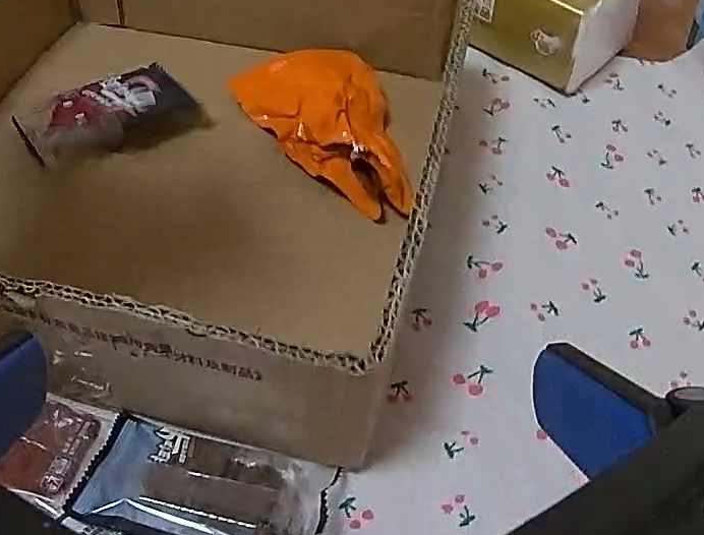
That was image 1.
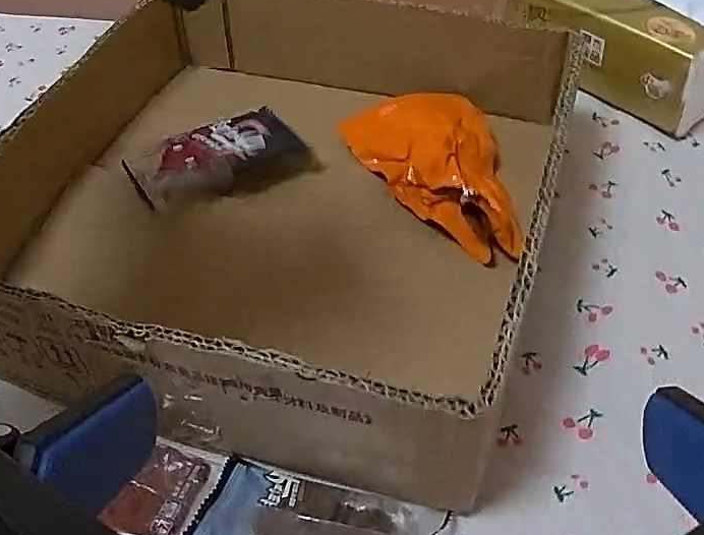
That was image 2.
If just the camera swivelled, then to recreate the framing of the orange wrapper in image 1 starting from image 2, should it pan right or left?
Right

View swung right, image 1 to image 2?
No

